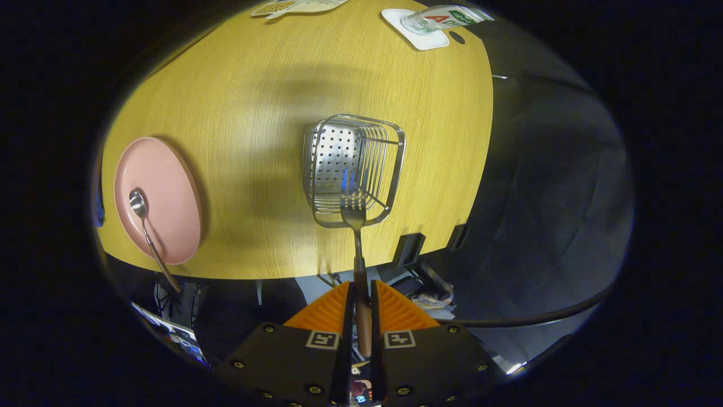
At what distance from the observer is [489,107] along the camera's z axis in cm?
32.5

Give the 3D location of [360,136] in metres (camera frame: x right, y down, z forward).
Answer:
(-0.009, -0.119, 0.239)

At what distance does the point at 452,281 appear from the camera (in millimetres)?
1109

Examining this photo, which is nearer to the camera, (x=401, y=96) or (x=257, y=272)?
(x=401, y=96)

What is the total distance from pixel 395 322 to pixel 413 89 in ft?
1.122

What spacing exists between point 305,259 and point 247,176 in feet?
0.598

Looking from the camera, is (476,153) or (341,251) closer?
(341,251)

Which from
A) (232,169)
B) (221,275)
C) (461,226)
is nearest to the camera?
(232,169)

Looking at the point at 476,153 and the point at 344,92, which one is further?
the point at 476,153

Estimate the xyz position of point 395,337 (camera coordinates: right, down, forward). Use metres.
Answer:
(0.013, 0.062, 0.061)

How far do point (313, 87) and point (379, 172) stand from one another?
17.6 cm

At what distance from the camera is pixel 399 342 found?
57mm

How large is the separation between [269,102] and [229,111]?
54 millimetres

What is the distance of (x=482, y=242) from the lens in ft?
2.689

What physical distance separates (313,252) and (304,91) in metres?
0.281

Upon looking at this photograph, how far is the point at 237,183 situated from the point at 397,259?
0.352 meters

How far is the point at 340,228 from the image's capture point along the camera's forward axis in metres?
0.300

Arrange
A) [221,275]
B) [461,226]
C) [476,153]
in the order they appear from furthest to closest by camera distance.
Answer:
[461,226] > [476,153] > [221,275]

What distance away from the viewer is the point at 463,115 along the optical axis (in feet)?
0.994

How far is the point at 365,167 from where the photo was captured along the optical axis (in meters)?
0.264

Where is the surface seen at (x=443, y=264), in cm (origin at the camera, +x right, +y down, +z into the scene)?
(53.4, 42.5, 116.4)

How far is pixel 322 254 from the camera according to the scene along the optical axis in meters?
0.307

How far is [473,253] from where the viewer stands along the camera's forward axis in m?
0.894
